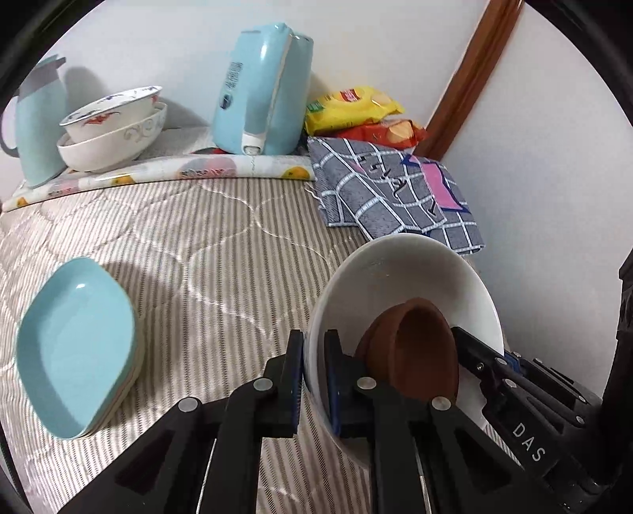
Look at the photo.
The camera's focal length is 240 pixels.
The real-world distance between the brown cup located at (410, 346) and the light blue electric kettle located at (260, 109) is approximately 11 in.
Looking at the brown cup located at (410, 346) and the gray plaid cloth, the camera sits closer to the brown cup.
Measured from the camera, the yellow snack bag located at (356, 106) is 13 in away.
